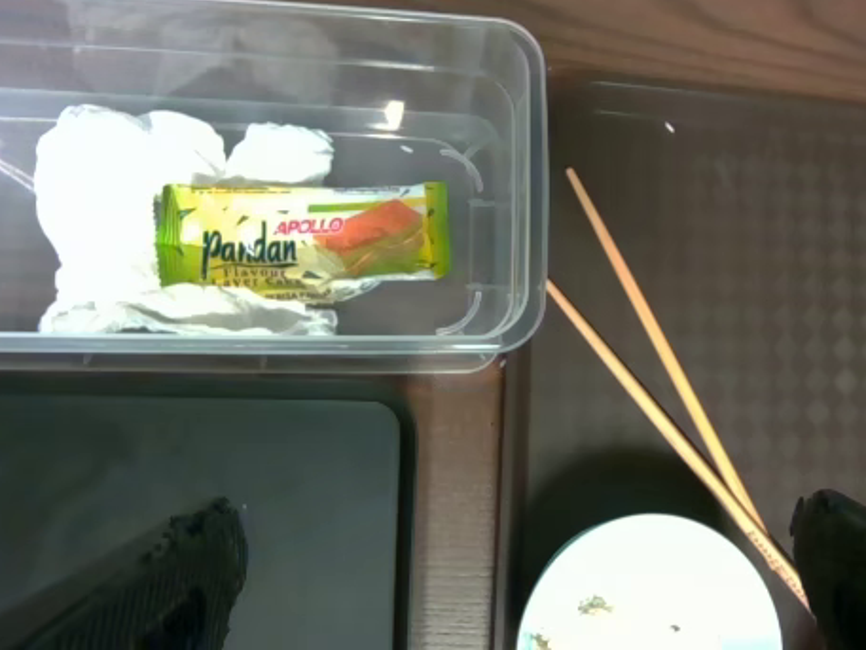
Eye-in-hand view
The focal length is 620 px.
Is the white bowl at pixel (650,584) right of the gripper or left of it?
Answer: Right
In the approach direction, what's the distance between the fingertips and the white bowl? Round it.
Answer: 0.14 meters
